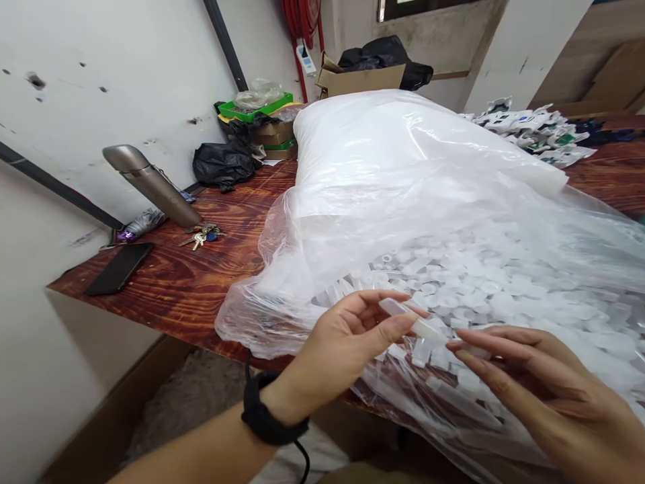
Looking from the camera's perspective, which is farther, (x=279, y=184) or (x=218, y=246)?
(x=279, y=184)

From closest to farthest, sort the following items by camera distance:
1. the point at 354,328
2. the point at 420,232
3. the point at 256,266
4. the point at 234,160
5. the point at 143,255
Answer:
1. the point at 354,328
2. the point at 420,232
3. the point at 256,266
4. the point at 143,255
5. the point at 234,160

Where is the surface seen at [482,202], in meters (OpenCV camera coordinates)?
(0.250, -0.083, 0.344)

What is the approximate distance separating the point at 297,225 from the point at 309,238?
33 mm

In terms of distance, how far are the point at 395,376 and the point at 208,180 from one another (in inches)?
31.68

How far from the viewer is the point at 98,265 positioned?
1.547 ft

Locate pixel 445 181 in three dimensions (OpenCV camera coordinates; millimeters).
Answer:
(186, -123, 330)

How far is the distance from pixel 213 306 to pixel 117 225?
0.441m

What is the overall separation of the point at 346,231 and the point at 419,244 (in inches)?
5.73

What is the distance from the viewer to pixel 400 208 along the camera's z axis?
11.24 inches

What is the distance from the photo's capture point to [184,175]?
0.669 meters

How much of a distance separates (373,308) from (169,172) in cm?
76.1

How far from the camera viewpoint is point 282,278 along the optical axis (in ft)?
0.926

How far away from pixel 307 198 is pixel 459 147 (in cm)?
28.1

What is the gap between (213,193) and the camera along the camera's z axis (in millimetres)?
683

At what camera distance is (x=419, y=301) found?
0.302m

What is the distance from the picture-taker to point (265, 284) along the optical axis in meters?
0.285

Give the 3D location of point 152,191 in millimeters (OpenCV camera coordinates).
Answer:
(-372, -146, 444)

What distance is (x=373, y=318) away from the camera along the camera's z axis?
0.739 feet

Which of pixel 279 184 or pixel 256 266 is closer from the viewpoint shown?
pixel 256 266

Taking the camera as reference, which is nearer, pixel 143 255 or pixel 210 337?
pixel 210 337

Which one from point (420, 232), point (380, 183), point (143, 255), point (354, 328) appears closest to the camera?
point (354, 328)

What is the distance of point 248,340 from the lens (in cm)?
27.7
